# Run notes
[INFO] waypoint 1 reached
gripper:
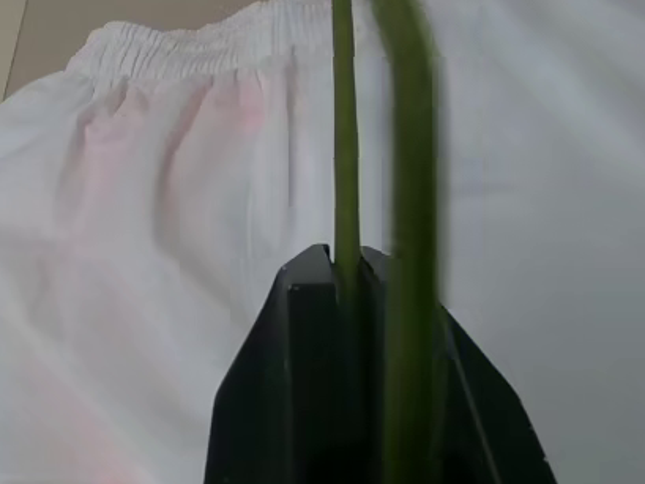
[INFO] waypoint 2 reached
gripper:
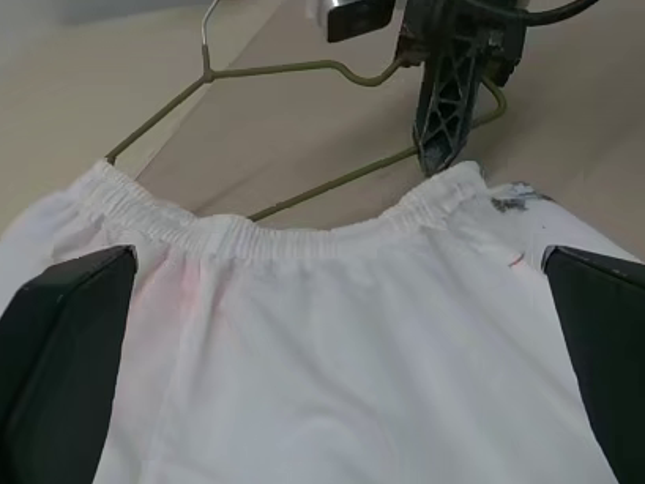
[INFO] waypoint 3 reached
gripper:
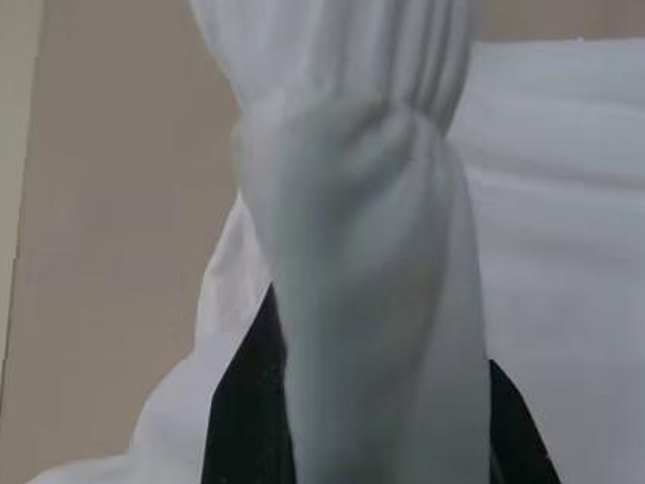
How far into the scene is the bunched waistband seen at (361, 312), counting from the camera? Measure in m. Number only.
0.065

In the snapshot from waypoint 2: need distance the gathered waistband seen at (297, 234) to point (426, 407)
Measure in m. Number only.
0.132

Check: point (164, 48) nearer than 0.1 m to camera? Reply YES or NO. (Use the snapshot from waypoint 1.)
NO

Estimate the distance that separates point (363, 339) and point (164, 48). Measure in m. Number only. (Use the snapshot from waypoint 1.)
0.228

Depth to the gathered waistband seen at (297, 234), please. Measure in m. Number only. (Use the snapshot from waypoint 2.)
0.340

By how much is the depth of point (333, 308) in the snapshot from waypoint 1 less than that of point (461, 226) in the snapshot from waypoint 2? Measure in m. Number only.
0.221

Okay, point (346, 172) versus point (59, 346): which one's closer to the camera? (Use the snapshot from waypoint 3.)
point (346, 172)

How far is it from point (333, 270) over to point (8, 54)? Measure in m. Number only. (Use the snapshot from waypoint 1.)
0.340

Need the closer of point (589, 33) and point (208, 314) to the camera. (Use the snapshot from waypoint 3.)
point (208, 314)

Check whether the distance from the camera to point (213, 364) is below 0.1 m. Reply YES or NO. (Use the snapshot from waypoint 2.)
NO

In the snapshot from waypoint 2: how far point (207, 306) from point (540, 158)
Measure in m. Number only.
0.212

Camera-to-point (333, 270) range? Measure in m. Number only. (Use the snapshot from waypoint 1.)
0.083

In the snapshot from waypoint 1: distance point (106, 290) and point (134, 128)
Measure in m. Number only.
0.071

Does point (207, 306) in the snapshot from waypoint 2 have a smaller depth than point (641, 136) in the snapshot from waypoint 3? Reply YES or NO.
NO

